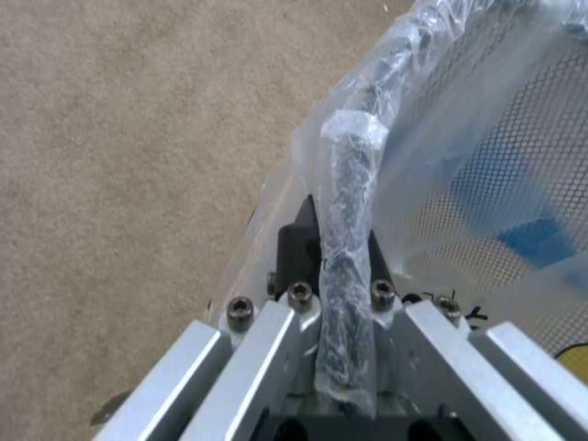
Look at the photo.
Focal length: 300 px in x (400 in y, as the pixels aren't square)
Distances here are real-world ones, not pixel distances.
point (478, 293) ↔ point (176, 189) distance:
38.7 cm
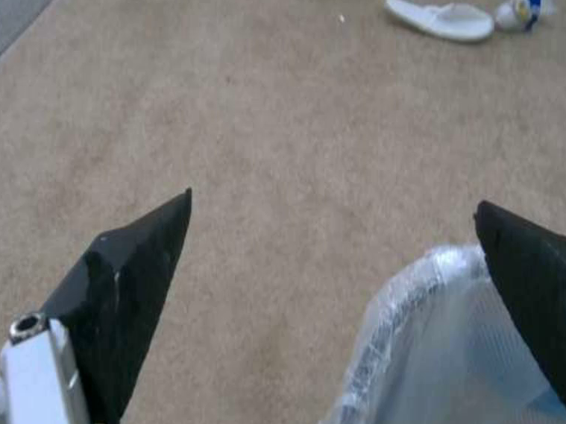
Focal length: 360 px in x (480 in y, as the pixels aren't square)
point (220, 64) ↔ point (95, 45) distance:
28.2 cm
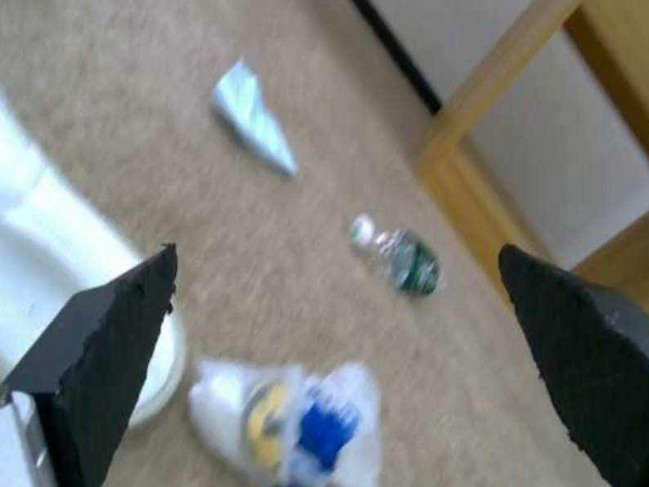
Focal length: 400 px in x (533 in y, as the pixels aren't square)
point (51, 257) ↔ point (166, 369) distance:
8.4 cm
